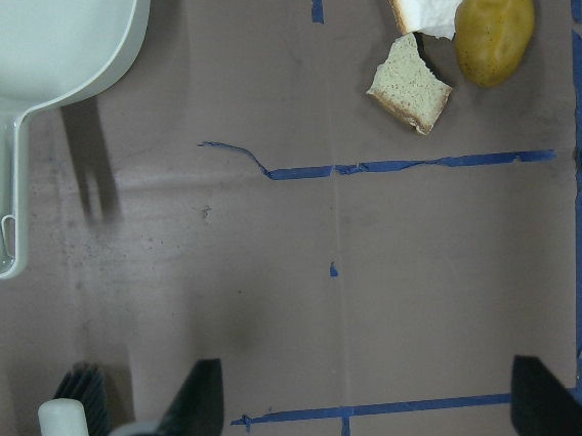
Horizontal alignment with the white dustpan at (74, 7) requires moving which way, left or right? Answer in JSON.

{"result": "left"}

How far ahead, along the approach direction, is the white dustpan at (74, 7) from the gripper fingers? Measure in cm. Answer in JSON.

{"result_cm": 28.7}

